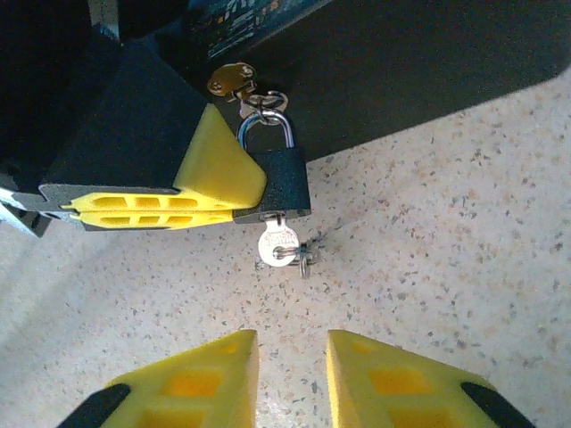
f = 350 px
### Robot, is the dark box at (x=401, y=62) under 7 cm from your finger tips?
Nope.

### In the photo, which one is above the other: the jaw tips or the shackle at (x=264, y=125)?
The shackle at (x=264, y=125).

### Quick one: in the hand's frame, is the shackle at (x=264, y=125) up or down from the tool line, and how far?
Up: 3.7 cm.

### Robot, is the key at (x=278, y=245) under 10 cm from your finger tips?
Yep.

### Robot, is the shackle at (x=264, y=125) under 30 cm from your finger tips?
Yep.

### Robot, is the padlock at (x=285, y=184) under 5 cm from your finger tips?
Nope.

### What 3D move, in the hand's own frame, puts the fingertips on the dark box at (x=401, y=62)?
Right: 4.3 cm, then up: 6.6 cm, then forward: 8.0 cm.

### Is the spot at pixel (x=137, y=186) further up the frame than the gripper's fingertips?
Yep.

